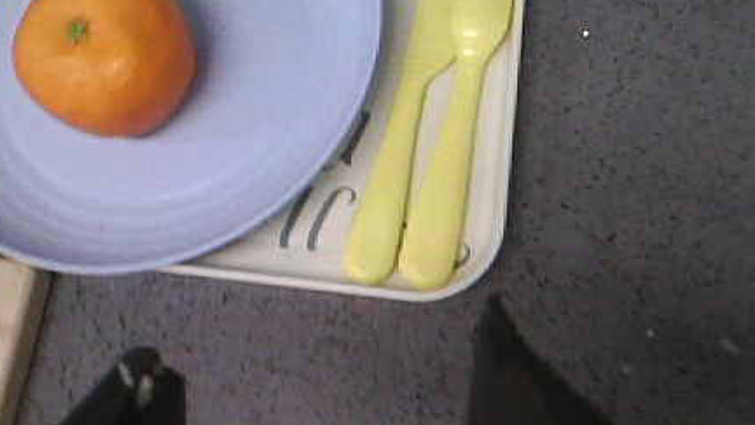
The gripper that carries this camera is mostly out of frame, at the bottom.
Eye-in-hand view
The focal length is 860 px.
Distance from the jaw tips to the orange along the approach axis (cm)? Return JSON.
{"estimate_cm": 23}
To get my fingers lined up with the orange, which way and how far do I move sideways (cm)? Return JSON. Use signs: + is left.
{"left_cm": 8}
